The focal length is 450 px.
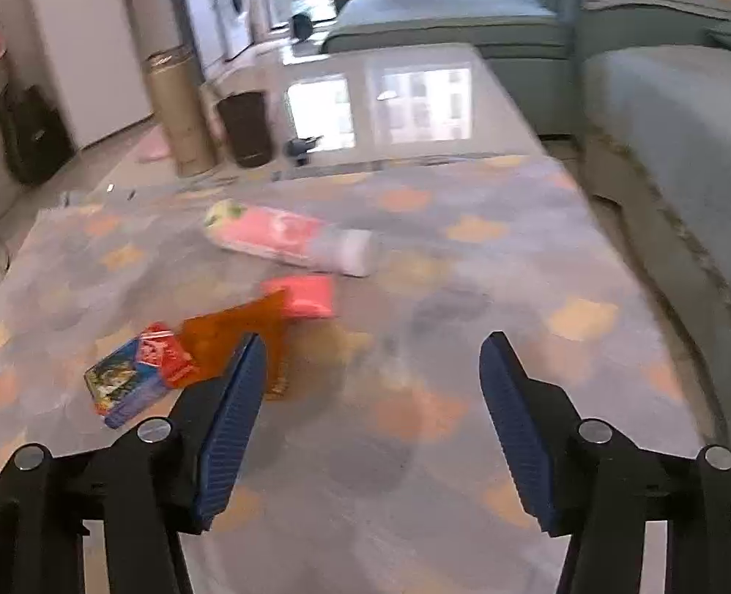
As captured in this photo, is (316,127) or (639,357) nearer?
(639,357)

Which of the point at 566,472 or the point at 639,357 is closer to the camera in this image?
the point at 566,472

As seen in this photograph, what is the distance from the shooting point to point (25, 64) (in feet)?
4.852

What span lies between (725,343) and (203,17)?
10.145 feet

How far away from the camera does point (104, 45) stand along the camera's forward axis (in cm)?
162.4

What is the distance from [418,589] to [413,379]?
5.74 inches

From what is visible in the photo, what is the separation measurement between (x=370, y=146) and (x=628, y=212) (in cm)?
64.4

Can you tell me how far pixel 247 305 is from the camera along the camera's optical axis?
13.87 inches

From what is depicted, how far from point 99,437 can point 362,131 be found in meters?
0.526

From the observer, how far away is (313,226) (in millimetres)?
384

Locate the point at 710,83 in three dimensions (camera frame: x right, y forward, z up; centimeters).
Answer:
(63.9, 58.0, 36.7)

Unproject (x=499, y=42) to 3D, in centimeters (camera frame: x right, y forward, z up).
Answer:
(36.8, 105.2, 68.7)

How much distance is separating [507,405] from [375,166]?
48.0 centimetres

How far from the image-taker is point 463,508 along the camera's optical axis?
0.780 ft

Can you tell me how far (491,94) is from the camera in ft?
2.270

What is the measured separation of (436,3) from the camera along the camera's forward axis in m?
1.222

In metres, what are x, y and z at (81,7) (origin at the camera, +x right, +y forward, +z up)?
(-1.346, 1.456, 1.273)

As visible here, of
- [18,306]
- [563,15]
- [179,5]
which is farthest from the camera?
[179,5]

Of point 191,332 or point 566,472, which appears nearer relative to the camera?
point 566,472

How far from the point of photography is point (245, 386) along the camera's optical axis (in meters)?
0.104

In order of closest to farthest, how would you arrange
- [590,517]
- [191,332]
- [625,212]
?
1. [590,517]
2. [191,332]
3. [625,212]

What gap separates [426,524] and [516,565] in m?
0.057

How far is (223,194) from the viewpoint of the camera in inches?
21.17
